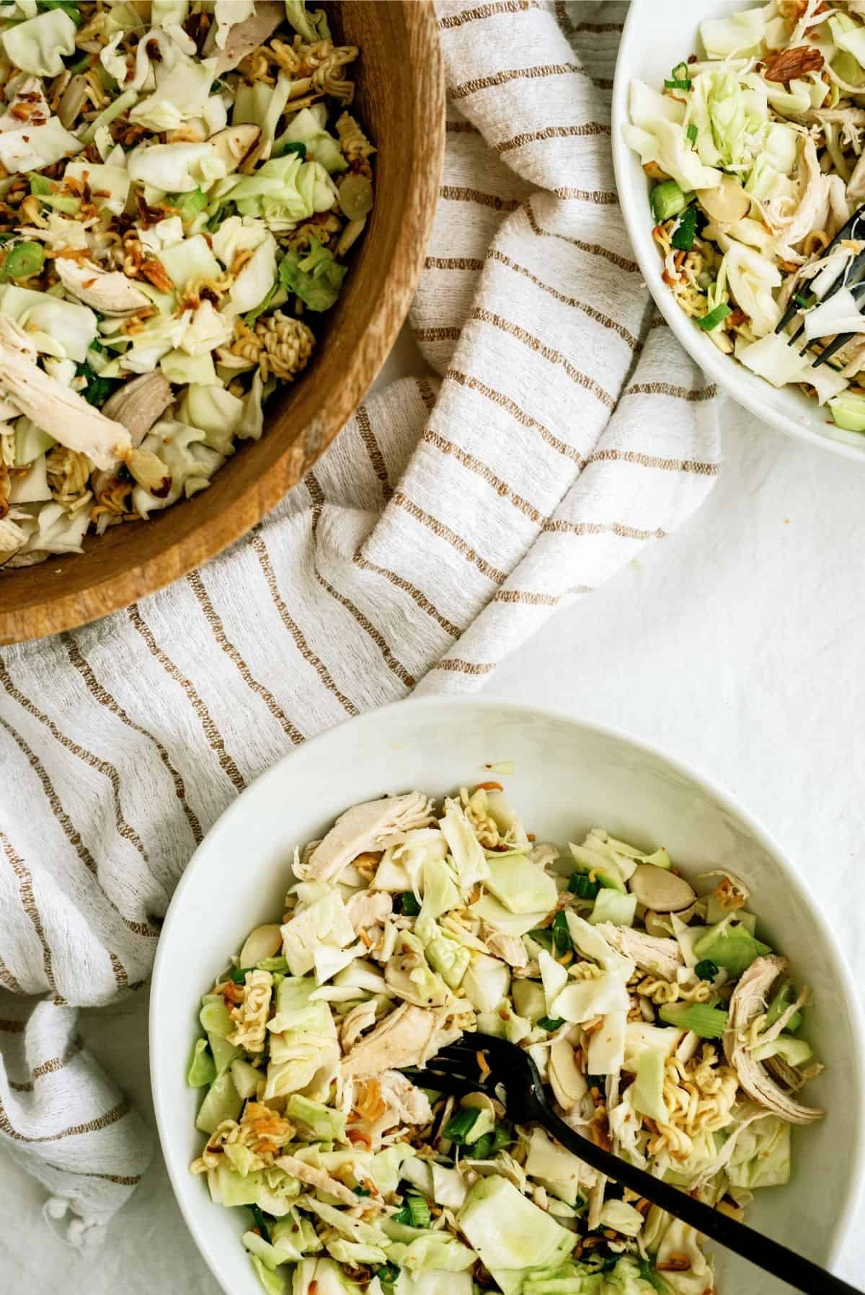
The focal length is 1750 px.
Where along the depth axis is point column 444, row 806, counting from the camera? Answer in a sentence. Relative to the camera, point column 444, row 806 sits at a depth of 52.9 centimeters.
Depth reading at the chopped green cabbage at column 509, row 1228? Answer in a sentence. The distance between the lens and the chopped green cabbage at column 509, row 1228 is 49.1 centimeters.
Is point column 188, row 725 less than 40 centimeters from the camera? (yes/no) no
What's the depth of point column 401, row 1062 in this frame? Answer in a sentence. Point column 401, row 1062 lies at roughly 49.8 centimeters from the camera.
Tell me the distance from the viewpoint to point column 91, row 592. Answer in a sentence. By my estimate, point column 91, row 592 is 47.6 centimeters from the camera.
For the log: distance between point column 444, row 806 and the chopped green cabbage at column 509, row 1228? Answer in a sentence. Between point column 444, row 806 and the chopped green cabbage at column 509, row 1228, the distance is 12.2 centimeters.
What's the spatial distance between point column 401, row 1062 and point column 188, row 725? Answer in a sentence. As the crow flies, point column 401, row 1062 to point column 188, row 725 is 12.0 centimeters.
